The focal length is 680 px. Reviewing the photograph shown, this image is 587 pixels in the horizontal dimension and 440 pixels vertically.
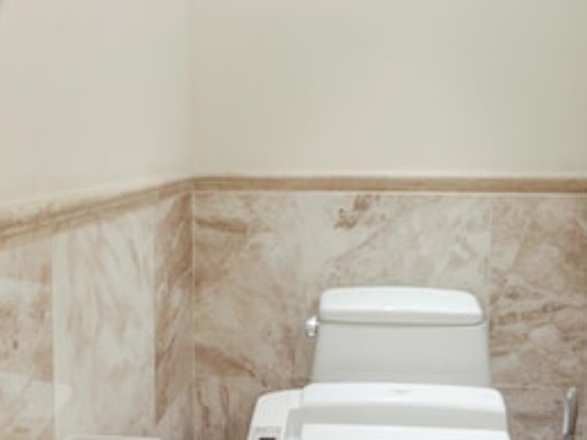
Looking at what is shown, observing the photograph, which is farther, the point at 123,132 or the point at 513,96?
the point at 513,96

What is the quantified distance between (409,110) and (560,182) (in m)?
0.46

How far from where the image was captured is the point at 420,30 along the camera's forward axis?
1856mm

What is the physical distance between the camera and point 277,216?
1907 millimetres

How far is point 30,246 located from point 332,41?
3.76 feet

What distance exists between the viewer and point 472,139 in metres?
1.88

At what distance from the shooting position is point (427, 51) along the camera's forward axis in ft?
6.10

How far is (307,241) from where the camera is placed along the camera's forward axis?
1905 mm

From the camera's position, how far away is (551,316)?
1892 mm

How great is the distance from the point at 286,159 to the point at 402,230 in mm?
375

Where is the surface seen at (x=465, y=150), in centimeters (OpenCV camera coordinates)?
(47, -19, 188)

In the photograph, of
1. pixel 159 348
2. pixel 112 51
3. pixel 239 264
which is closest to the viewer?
pixel 112 51

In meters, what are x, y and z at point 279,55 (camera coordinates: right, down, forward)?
(-0.04, -0.46, 1.88)

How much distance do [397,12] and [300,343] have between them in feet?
3.13

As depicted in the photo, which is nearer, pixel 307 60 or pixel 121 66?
pixel 121 66

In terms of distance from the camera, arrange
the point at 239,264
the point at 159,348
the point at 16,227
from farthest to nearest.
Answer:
the point at 239,264
the point at 159,348
the point at 16,227

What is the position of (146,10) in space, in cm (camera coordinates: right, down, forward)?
(-33, -47, 151)

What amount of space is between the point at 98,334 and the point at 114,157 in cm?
34

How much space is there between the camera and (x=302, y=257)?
1.91m

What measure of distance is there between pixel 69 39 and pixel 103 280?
430 millimetres

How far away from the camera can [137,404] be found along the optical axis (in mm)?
1448

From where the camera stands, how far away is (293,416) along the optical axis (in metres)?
1.61

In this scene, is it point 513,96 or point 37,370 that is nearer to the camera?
point 37,370
